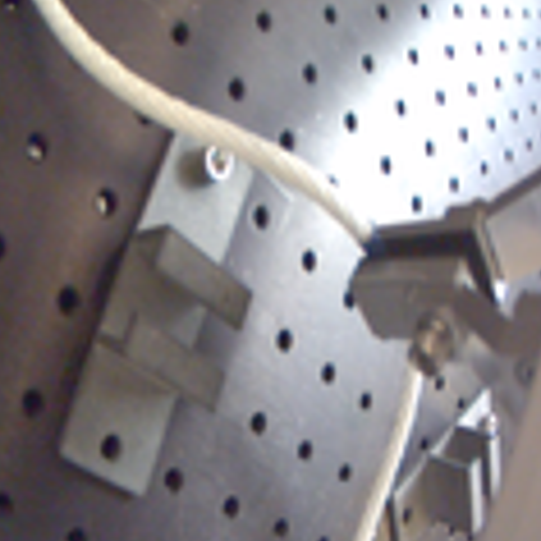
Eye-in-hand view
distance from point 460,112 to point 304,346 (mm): 138
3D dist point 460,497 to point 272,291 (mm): 126
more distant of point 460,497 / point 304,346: point 460,497
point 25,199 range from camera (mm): 121
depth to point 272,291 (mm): 170
